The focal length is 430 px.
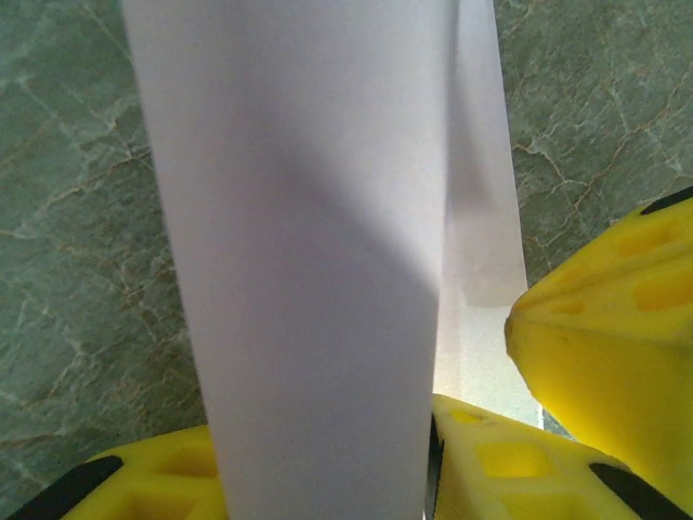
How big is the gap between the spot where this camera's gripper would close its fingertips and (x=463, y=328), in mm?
34

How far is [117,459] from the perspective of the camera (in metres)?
0.068

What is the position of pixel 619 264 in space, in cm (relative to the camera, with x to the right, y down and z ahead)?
(5.0, 0.1, 7.5)

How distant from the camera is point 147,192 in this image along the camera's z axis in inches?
2.86

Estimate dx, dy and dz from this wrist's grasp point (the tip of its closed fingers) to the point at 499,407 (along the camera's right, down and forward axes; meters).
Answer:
(0.039, 0.003, 0.015)

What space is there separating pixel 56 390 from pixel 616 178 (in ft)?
0.435

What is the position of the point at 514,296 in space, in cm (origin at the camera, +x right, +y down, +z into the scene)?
(4.2, 0.9, 10.4)

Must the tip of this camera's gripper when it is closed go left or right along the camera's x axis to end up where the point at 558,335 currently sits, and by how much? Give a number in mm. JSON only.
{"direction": "right", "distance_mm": 35}

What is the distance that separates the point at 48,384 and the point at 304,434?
4.7 centimetres

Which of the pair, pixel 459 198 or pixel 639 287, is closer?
pixel 639 287

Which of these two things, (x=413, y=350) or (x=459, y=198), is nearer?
(x=413, y=350)

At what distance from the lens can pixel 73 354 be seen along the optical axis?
0.073 metres

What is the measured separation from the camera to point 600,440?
0.070 m

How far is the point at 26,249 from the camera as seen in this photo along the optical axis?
6.8cm

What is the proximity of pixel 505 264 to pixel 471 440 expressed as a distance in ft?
0.151

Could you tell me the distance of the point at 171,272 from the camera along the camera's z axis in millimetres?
76

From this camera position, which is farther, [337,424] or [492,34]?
[492,34]

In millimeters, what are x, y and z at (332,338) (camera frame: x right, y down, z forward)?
(-1, 11, 60)

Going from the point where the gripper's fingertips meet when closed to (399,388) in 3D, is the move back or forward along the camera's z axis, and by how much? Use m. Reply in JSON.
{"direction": "back", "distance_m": 0.028}

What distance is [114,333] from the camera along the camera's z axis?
0.075 metres

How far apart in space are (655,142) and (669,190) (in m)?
0.015

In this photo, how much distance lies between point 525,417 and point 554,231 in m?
0.050

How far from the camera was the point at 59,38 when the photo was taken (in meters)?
0.065

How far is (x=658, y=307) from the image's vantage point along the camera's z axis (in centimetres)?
6.0
